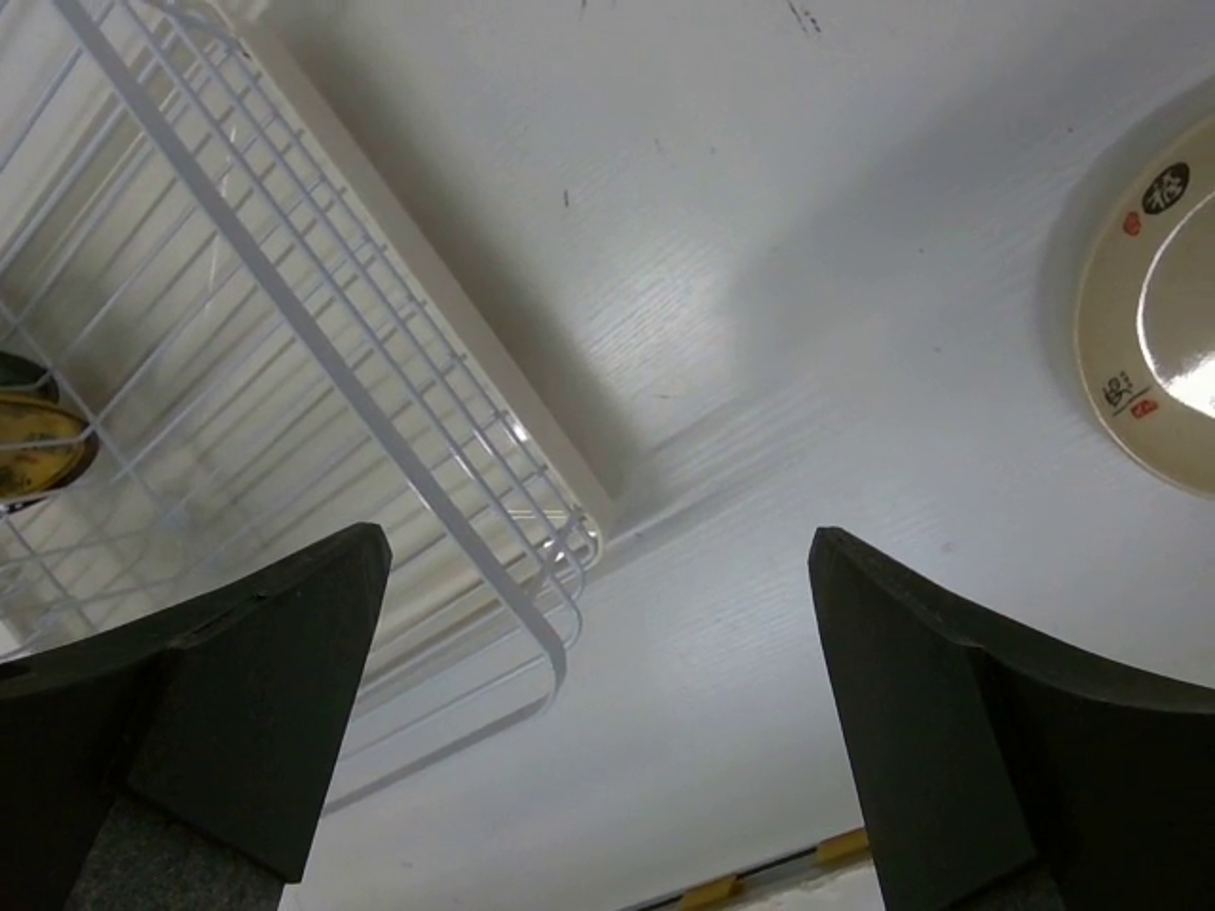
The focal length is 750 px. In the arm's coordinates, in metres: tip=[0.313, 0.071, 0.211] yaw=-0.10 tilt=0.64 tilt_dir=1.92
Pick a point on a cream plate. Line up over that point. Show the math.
Cream plate: at (1145, 314)
Spot straight below the gripper: (752, 365)
Error right in the image ~ 0.147 m
Error up in the image ~ 0.029 m
Image right, in the arm's axes = (cos(yaw), sin(yaw)) = (cos(-0.10), sin(-0.10)) = (0.995, -0.100)
Image up, in the arm's axes = (-sin(yaw), cos(yaw)) = (0.100, 0.995)
Move = error right * image right + error up * image up = 0.147 * (0.995, -0.100) + 0.029 * (0.100, 0.995) = (0.149, 0.014) m
Goal = tip + move = (0.313, 0.071) + (0.149, 0.014) = (0.462, 0.085) m
Distance to move = sqrt(0.149**2 + 0.014**2) = 0.150 m
Lined up already (within 0.02 m)? 0.150 >= 0.02, so no
